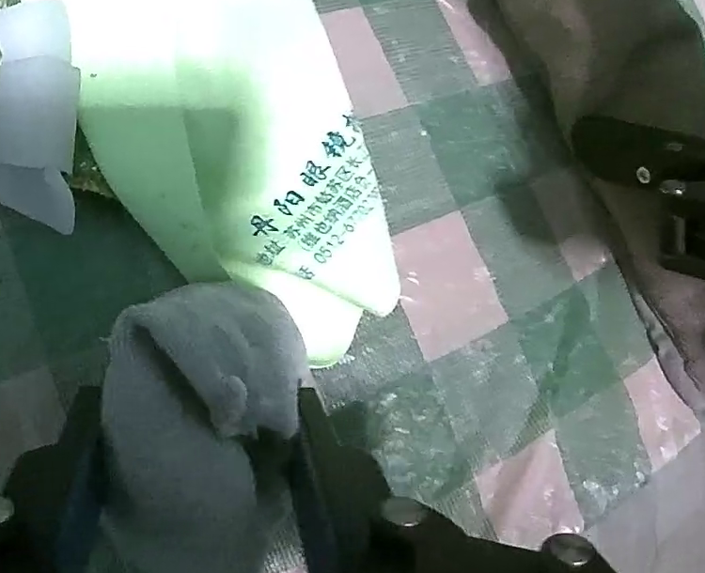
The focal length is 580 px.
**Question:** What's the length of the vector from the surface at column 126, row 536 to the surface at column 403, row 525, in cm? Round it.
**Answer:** 6 cm

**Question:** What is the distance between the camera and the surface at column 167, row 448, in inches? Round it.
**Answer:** 4 in

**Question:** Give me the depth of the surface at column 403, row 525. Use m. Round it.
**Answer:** 0.08 m

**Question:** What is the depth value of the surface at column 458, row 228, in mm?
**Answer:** 165 mm

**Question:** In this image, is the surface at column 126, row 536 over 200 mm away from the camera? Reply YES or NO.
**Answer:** NO

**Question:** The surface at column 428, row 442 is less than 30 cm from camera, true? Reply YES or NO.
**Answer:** YES

